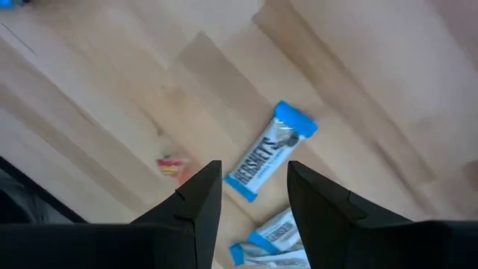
Operator: Determine whether the blue-and-white packet at 293,127 is positioned to the right of the gripper in the frame.
Robot: Yes
Operator: Forward distance along the gripper's pointing direction, fingertips to the blue-and-white packet at 293,127? Tell me briefly.
Robot: 0.078 m along the approach axis.
